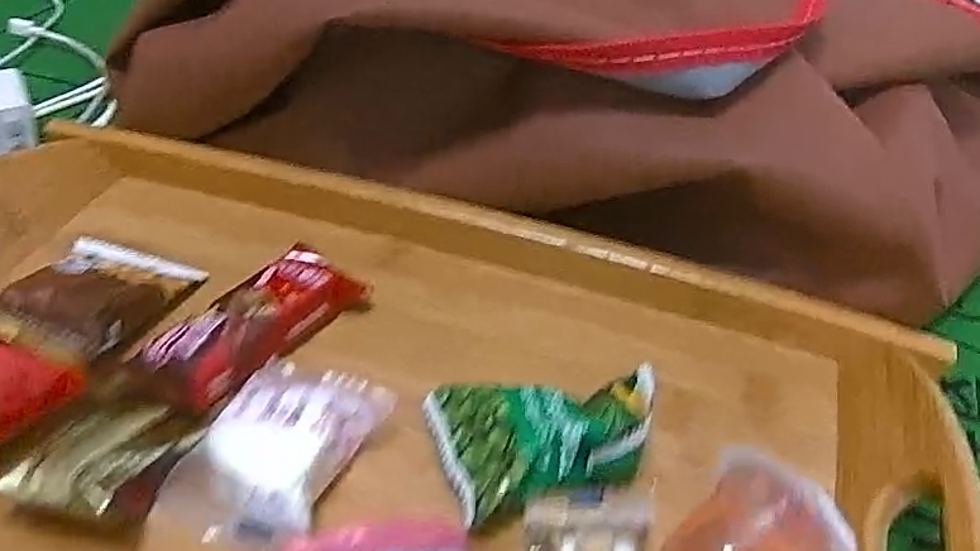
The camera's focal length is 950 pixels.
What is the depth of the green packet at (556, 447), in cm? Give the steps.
Real size ≈ 5.7 cm
Edges: (440, 459), (646, 438)
Size in the image = √((646 − 440)² + (459 − 438)²) = 207 px
Depth = focal length × real size ÷ size in the image = 950 × 5.7 ÷ 207 = 26.2 cm
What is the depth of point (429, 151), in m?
0.358
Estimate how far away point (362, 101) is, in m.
0.350
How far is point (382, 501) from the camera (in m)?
0.261
